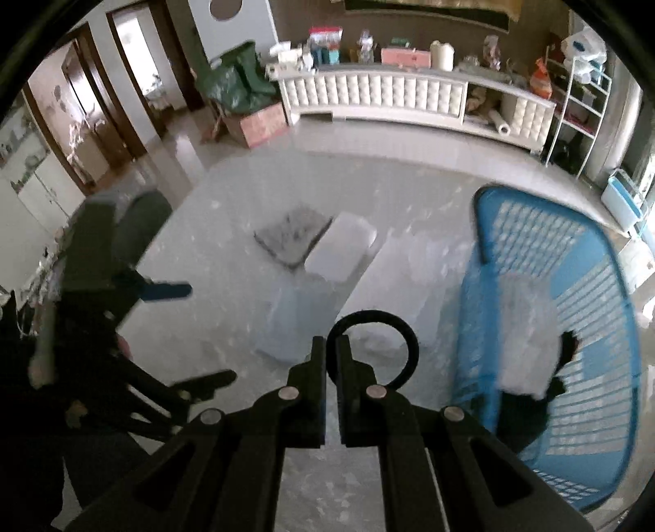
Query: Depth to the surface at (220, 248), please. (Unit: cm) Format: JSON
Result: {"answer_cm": 35.1}
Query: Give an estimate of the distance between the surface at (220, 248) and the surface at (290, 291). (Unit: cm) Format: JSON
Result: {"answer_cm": 14.5}
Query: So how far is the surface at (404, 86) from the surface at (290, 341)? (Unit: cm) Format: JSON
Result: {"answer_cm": 144.5}
